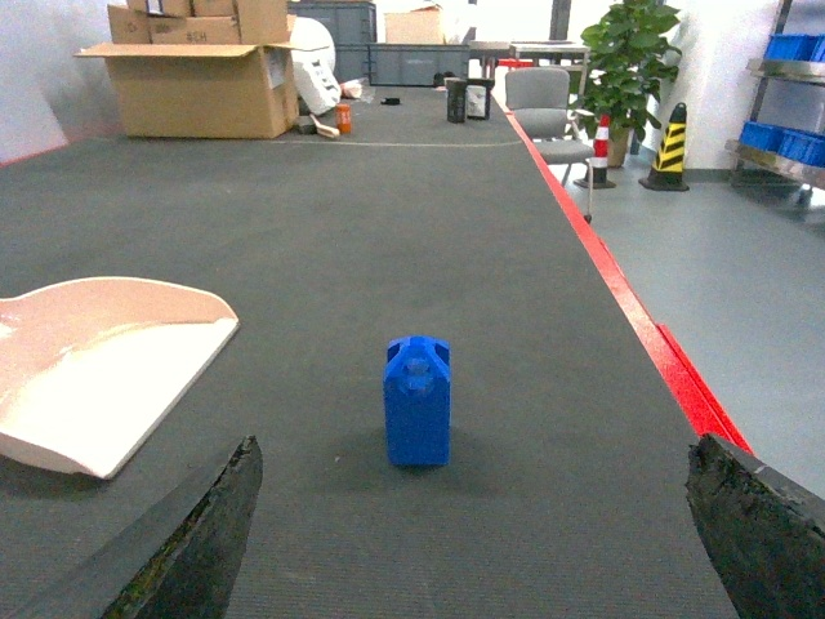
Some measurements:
**Question:** How far apart are the jaw tips and the red strip @ (703, 409)?
Options: 0.697 m | 0.237 m | 0.406 m
**Answer:** 0.406 m

